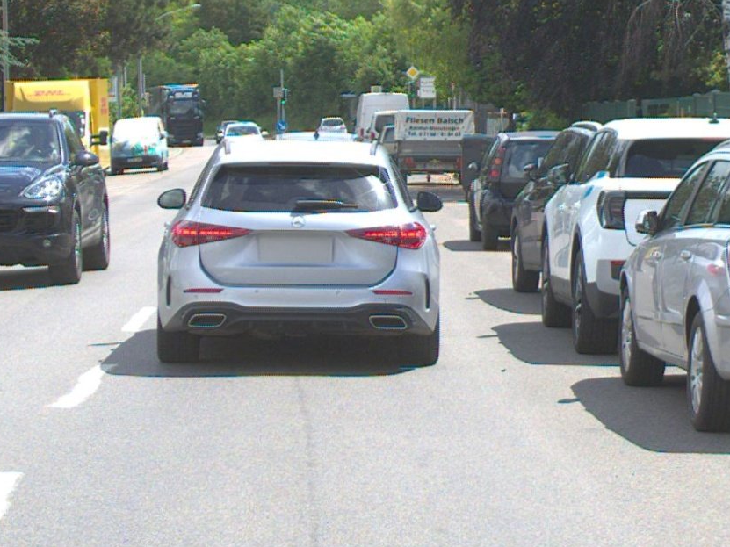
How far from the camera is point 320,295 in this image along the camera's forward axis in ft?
59.0

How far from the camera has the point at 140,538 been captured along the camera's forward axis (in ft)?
37.3

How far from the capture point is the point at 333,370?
18688mm

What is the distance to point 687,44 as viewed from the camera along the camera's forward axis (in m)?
67.8

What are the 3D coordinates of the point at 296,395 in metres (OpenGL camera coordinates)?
(-0.39, -0.69, -17.04)

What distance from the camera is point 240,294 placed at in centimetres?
1813

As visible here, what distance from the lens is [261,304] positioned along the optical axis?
1798 centimetres

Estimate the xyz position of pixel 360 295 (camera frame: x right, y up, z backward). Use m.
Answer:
(-0.02, -0.13, -18.00)

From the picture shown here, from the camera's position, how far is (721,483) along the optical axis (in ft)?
43.1

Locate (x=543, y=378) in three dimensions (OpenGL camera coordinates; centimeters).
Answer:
(110, -64, -1850)

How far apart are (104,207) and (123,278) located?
75 cm

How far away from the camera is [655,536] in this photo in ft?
37.8

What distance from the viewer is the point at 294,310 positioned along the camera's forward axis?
1796 cm
